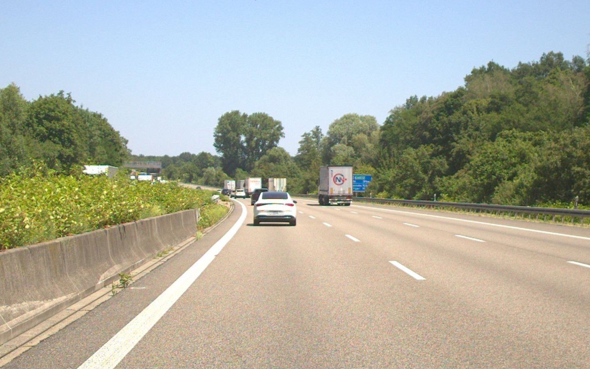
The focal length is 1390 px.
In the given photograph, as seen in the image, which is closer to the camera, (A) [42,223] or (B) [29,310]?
(B) [29,310]

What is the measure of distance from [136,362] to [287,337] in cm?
253

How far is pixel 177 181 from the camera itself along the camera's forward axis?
4049 centimetres

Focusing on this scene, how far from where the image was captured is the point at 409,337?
14442 millimetres

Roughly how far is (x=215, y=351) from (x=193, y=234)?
27.1m

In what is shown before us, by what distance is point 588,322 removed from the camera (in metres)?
16.0

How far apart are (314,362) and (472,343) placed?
2.25 m

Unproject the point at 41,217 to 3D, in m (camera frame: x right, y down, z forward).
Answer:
(-3.07, 0.40, 16.88)

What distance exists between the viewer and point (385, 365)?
1217cm

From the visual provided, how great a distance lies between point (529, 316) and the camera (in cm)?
1690

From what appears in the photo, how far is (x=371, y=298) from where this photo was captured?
19.7 meters

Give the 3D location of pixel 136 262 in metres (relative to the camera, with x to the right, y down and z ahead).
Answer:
(-2.86, 1.40, 25.14)

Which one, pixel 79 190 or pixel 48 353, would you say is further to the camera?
pixel 79 190

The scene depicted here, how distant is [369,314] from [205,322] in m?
2.34

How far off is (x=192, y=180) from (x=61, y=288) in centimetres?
3158

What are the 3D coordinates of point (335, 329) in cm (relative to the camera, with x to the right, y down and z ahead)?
(44, 159, 1528)

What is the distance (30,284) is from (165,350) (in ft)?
9.16

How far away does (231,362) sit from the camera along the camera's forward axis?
12.3 metres

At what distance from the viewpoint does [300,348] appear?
13.4 m

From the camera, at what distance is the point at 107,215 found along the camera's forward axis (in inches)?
885

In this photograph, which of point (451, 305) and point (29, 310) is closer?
point (29, 310)

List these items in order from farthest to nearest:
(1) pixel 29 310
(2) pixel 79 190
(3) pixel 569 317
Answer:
1. (2) pixel 79 190
2. (3) pixel 569 317
3. (1) pixel 29 310

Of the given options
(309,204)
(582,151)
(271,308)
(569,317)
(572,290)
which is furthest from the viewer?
(582,151)
